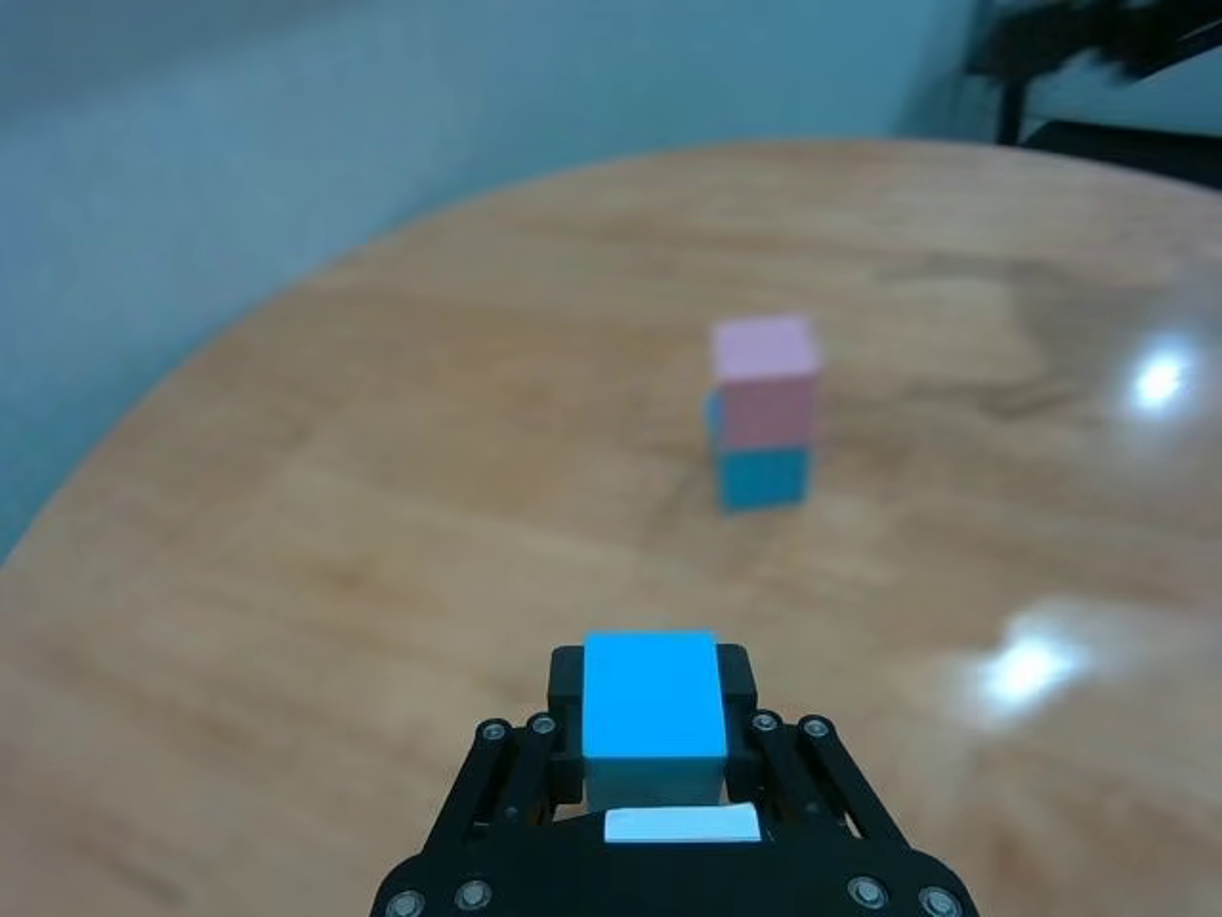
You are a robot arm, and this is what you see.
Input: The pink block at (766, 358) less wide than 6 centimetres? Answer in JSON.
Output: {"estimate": true}
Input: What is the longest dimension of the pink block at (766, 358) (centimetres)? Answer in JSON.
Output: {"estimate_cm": 4.1}
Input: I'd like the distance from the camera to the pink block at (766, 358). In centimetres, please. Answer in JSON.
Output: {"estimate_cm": 22.7}
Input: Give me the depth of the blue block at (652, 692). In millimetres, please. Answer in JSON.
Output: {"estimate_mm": 156}
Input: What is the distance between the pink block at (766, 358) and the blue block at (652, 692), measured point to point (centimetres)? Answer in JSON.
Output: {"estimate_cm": 11.3}
